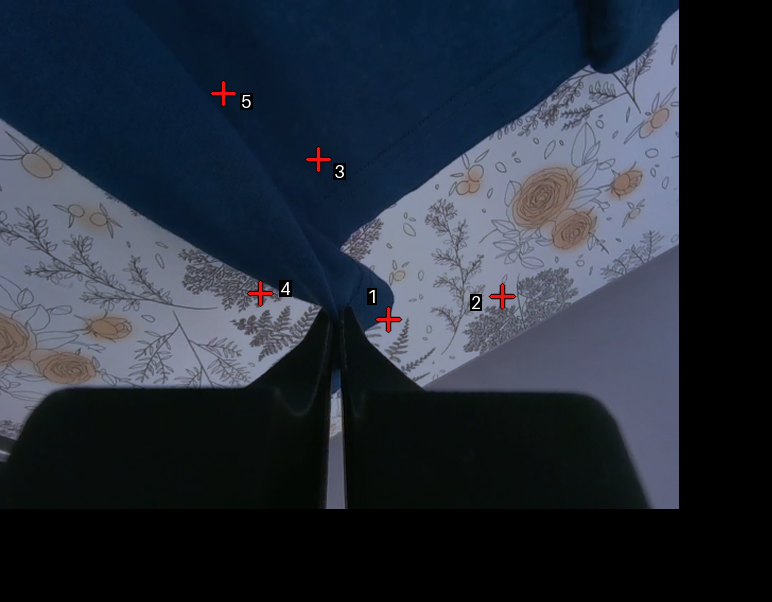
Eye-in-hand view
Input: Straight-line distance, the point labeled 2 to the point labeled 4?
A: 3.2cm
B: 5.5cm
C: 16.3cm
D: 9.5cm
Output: C
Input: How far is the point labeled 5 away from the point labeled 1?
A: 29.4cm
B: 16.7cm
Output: B
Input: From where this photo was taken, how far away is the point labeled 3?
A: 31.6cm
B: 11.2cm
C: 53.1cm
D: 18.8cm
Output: D
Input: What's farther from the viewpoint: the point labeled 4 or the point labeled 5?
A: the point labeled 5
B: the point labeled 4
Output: B
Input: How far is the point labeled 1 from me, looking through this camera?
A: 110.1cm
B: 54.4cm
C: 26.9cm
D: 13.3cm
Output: C
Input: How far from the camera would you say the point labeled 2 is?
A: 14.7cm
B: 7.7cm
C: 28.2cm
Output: C
